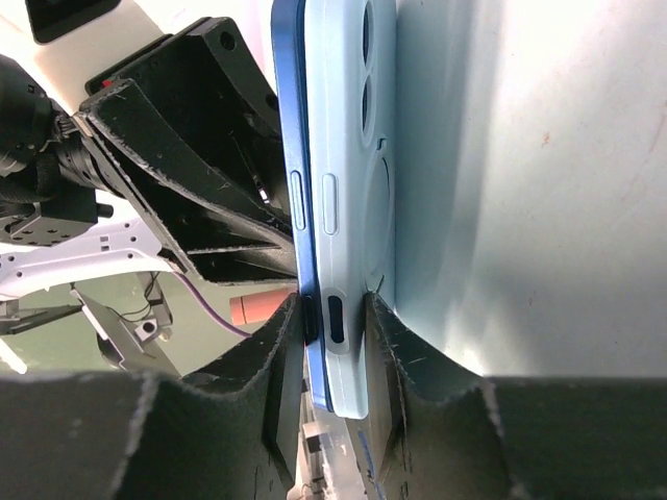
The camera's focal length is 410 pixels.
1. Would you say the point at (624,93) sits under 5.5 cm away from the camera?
No
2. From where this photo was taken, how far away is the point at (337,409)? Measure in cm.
Roughly 15.7 cm
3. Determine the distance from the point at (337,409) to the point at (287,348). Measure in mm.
Roughly 71 mm
